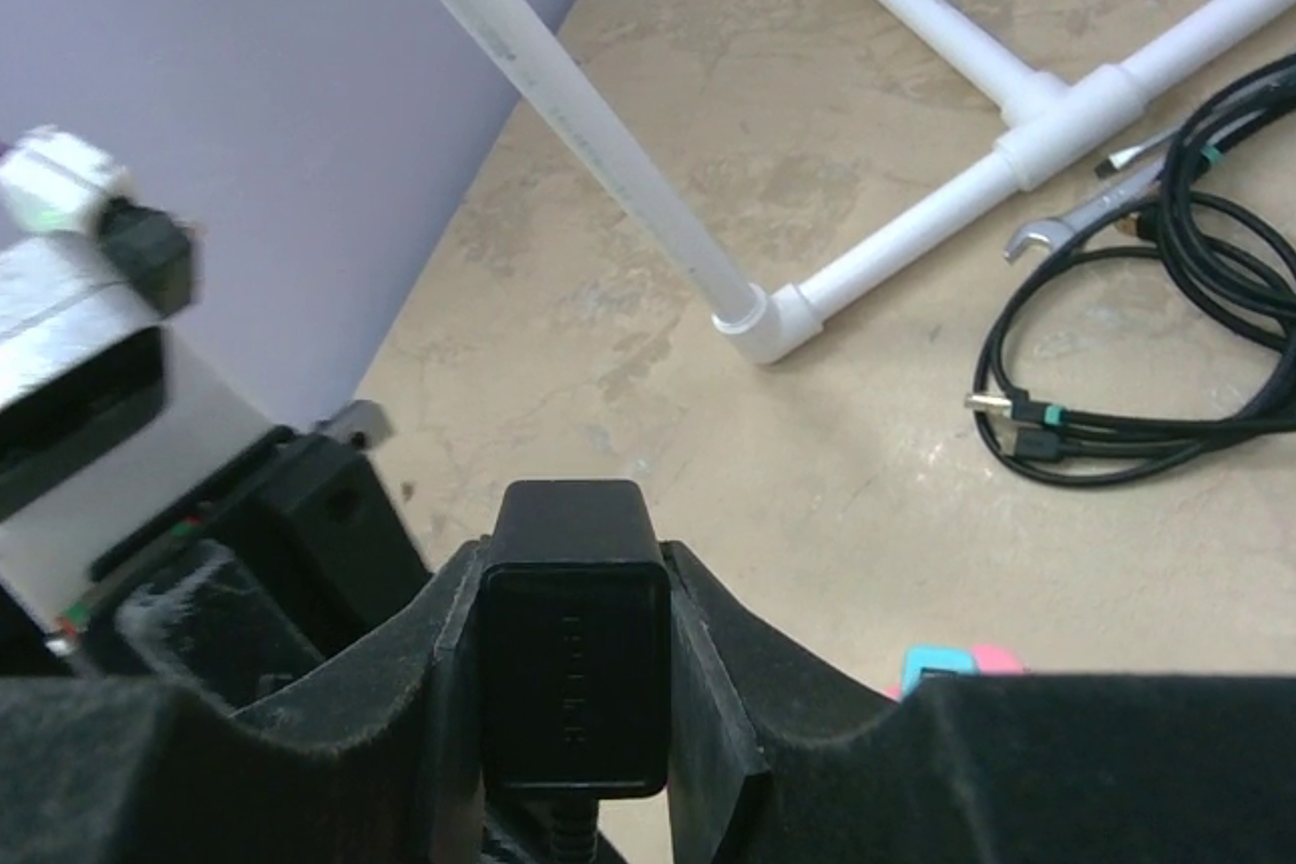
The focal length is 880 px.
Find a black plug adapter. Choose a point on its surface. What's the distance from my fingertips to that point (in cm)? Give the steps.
Where the fingertips would meet: pixel (578, 557), depth ≈ 14.8 cm
Black plug adapter: pixel (575, 625), depth ≈ 11.7 cm
Ahead = object depth − fingertip depth = 11.7 − 14.8 = -3.1 cm
Right of the fingertips ≈ 0.0 cm
Down from the fingertips ≈ 0.4 cm
Total distance = √(ahead² + right² + down²) = √((-3.1)² + 0.0² + 0.4²) = 3.1 cm
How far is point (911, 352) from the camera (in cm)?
47.1
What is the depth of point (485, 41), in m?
0.341
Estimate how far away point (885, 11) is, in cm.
60.0
